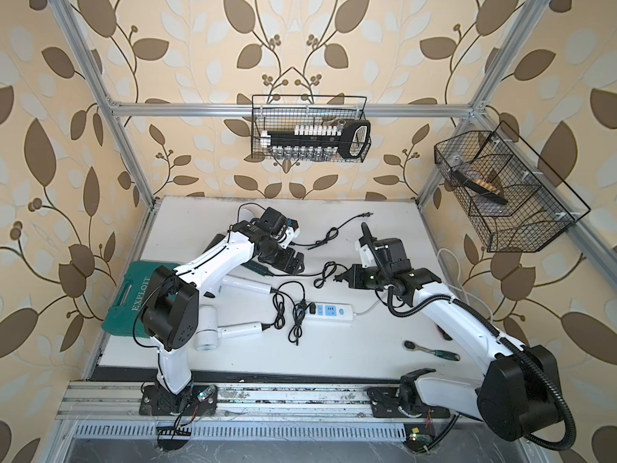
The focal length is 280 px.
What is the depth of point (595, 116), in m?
0.597
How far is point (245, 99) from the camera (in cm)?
92.5
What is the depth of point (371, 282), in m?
0.722
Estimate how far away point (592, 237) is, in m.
0.580
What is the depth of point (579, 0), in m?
0.647
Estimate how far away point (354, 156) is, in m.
0.903
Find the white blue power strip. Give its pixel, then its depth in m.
(332, 311), 0.887 m
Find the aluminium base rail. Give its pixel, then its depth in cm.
(81, 400), 77.1 cm
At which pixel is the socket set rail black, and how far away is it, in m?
(350, 137), 0.852 m
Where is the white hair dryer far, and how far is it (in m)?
(332, 233), 1.112 m
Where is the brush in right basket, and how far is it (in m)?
(493, 193), 0.767 m
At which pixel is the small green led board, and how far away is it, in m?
(209, 391), 0.760 m
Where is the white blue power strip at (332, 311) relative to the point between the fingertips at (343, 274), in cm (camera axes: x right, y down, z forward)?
-2.7, 12.2, 2.9
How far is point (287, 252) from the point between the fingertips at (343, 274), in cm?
20.5
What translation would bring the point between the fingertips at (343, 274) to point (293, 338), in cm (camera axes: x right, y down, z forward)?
-15.3, 19.1, -0.6
